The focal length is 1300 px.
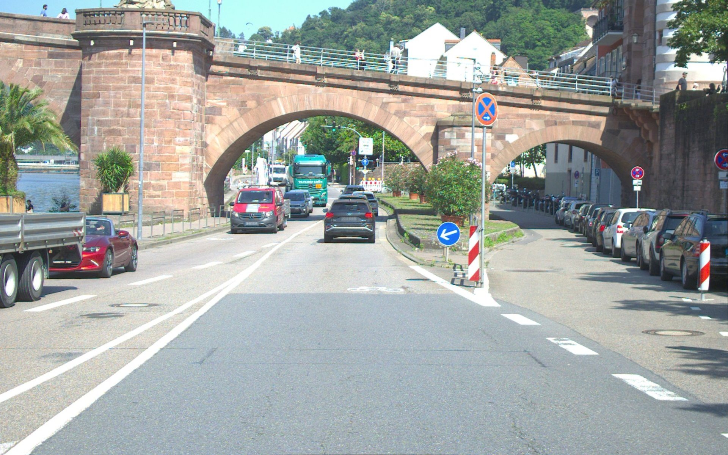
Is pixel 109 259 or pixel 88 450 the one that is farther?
pixel 109 259

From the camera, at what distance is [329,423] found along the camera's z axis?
893 centimetres

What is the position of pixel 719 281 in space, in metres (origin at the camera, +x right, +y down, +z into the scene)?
(5.76, 0.93, 20.88)

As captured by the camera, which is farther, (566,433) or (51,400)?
(51,400)

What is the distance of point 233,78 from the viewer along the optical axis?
2570 inches

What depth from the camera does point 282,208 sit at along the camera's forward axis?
5340cm

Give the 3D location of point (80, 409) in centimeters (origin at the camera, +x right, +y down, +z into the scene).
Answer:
(-206, 136, 951)

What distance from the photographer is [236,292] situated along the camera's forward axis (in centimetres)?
2159

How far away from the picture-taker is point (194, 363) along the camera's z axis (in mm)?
12243

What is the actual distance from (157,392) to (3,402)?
4.02ft

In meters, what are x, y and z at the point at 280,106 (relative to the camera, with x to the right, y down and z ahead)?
(-4.06, -5.81, 65.21)

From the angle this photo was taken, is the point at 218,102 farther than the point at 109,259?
Yes

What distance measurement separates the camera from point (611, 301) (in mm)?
20503

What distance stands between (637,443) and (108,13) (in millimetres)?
54650

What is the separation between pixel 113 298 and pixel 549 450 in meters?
13.3

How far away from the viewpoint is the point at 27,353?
13.1 metres

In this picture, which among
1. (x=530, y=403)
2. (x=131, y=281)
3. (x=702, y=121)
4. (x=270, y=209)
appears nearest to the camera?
(x=530, y=403)

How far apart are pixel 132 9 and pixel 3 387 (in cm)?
5084

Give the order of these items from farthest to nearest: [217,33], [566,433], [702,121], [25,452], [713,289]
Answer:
[217,33]
[702,121]
[713,289]
[566,433]
[25,452]

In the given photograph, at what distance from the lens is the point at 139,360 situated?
41.1ft

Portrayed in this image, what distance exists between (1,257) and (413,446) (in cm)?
1142

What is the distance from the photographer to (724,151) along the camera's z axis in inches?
1606

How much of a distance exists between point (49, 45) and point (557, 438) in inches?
2369
